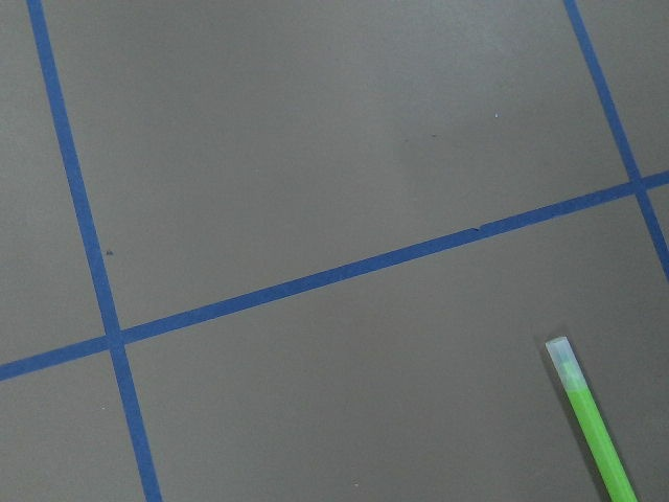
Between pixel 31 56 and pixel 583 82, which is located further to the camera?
pixel 583 82

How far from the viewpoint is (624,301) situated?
0.36 meters

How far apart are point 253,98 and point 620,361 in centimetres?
33.6

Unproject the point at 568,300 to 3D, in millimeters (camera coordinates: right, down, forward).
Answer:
(175, 36, 362)

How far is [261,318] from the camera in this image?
1.132 feet

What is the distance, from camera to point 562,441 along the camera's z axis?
0.35m

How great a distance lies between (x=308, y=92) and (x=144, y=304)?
7.75 inches

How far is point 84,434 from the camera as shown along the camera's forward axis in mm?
327

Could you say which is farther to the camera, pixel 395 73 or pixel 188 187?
pixel 395 73

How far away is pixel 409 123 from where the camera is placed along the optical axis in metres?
0.37

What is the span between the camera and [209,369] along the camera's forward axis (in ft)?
1.11

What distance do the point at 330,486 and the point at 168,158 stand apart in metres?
0.26

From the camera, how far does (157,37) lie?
365 millimetres

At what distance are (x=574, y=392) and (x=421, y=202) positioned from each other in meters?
0.17

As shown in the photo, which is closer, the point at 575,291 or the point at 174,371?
the point at 174,371

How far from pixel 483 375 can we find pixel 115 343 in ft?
0.86

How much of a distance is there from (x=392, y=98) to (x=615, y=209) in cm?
19.2

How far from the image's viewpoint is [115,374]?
1.094 ft

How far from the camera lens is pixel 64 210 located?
1.130 feet

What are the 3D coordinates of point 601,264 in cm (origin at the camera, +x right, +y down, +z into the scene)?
(20.3, 0.8, 36.8)

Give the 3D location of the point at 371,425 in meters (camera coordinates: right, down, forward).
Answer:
(0.026, 0.121, 0.341)
